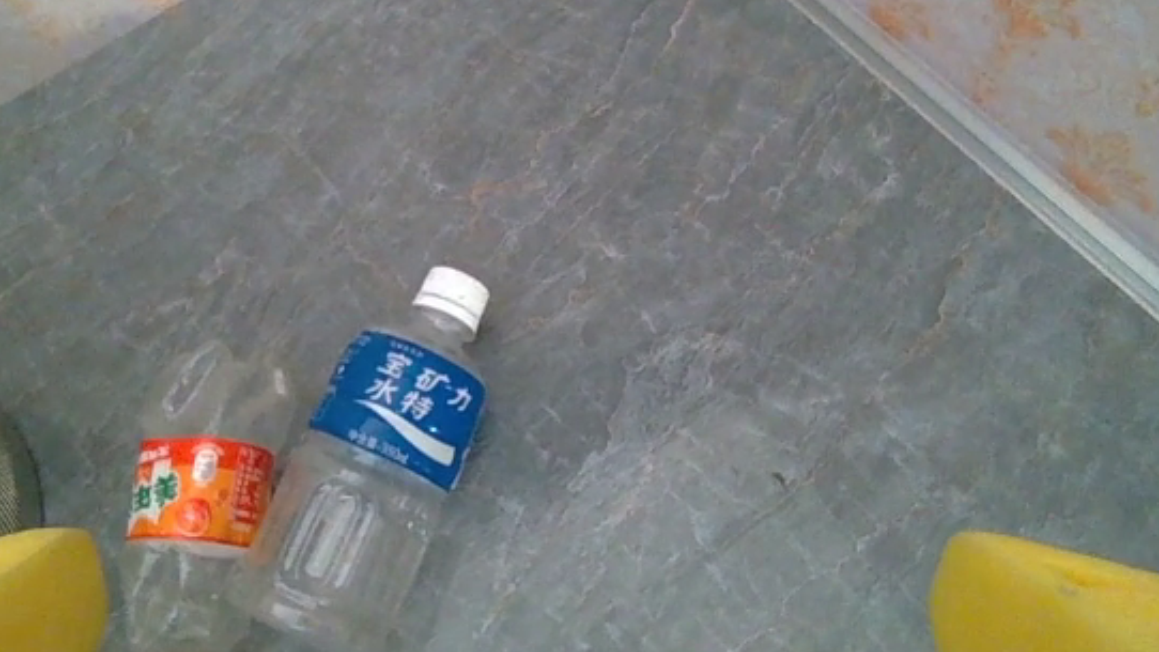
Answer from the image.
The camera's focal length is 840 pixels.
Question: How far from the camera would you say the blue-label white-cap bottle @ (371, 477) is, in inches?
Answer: Roughly 12.9 in from the viewpoint.

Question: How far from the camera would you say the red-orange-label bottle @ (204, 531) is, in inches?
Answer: Roughly 13.0 in from the viewpoint.

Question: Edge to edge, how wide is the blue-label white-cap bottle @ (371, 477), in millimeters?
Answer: Close to 64 mm.

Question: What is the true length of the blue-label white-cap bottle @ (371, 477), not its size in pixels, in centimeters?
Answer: I'd say 15.7 cm.

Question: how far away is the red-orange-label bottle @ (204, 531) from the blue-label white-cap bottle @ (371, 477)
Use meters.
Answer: It comes to 0.071 m.

